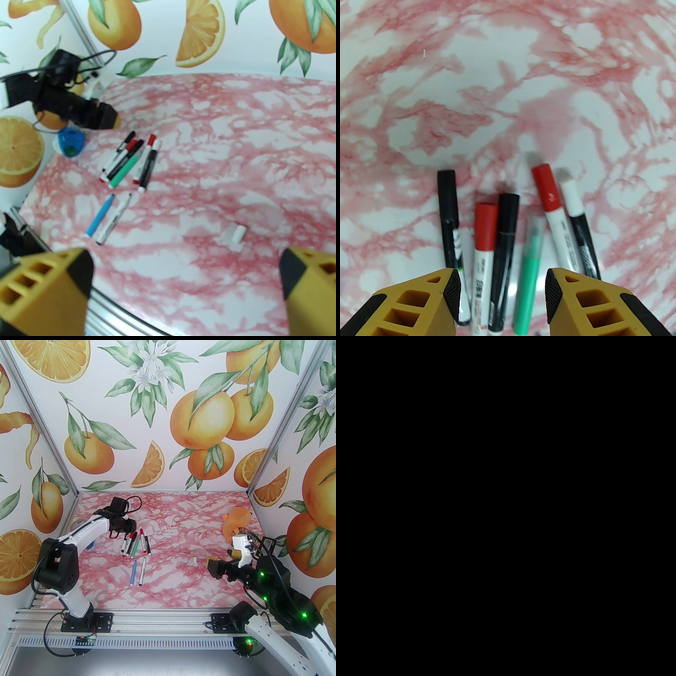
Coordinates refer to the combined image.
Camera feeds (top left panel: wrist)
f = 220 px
The gap from the gripper tips to the stubby white plastic cap @ x=239, y=233 is around 28.0 centimeters.
The gap from the gripper tips to the slim white pen @ x=114, y=218 is around 40.3 centimeters.
The gap from the gripper tips to the slim blue pen @ x=100, y=216 is around 42.6 centimeters.
